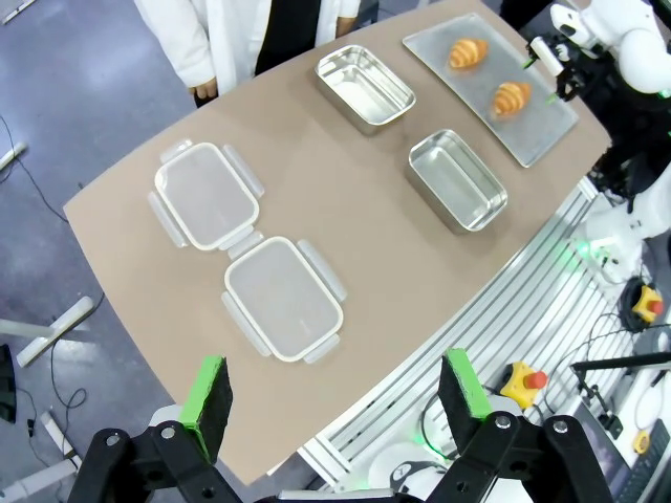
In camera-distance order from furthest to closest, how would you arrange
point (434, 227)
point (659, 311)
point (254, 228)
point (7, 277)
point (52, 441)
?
1. point (7, 277)
2. point (52, 441)
3. point (659, 311)
4. point (434, 227)
5. point (254, 228)

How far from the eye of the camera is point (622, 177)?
1538 mm

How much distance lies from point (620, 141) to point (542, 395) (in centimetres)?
162.9

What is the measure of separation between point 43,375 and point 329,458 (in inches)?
52.77

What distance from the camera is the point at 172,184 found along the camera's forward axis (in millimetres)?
619

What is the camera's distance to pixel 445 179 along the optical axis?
0.696 metres

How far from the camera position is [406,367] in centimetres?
74.3

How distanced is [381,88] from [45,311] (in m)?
1.553

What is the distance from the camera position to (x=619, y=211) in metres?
0.773

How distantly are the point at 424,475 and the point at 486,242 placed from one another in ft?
1.419

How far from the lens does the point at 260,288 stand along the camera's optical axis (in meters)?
0.603

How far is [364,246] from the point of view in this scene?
2.114ft

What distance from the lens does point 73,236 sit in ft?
4.506

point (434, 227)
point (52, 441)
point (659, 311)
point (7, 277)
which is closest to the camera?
point (434, 227)

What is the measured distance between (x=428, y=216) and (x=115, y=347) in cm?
128.5

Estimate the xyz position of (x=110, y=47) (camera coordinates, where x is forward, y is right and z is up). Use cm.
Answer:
(161.9, -124.6, 116.3)

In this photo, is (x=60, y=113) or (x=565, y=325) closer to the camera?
(x=565, y=325)

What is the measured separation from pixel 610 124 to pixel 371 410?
2.077 meters

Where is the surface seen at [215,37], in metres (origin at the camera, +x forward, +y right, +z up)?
(0.608, -0.225, 0.414)

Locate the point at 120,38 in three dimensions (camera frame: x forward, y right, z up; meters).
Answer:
(1.642, -1.210, 1.231)

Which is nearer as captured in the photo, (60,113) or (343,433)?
(343,433)

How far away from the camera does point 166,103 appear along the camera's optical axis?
157.9 centimetres
